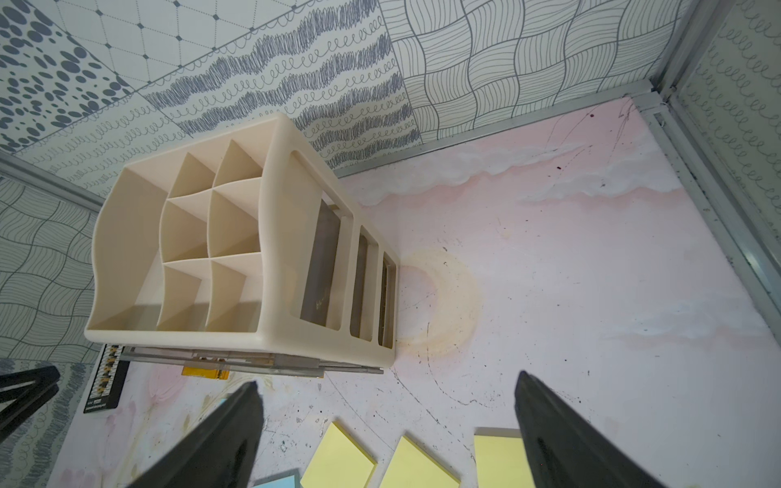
Input: Put a dot at the midpoint of the thin divider at (185, 210) and the outermost yellow sticky note at (340, 466): is the thin divider at (185, 210) to the dot's left or right?
Output: left
Input: Sliding the thin divider at (185, 210) straight sideways in the image until it meets the outermost yellow sticky note at (340, 466), which direction would it travel: right or left?
Output: right
